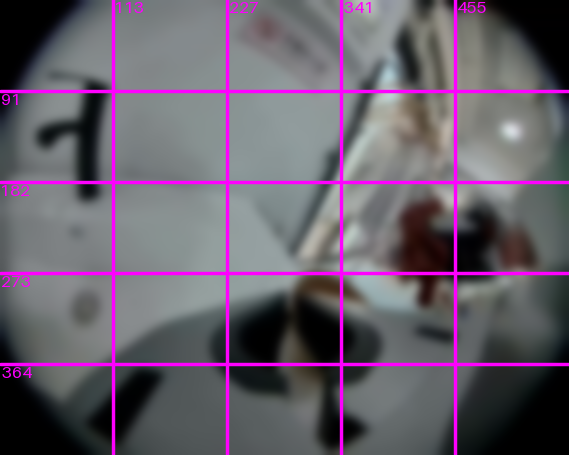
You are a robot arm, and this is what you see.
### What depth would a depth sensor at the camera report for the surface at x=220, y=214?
It's roughly 24.0 centimeters from the lens.

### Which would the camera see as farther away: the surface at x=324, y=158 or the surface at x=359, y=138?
Looks like the surface at x=359, y=138.

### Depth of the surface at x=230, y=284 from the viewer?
It's 14.3 centimeters away.

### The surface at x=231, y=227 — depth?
It's 22.7 centimeters away.

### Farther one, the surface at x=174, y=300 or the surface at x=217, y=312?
It would be the surface at x=174, y=300.

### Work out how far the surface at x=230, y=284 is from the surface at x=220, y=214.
14.6 centimeters or so.

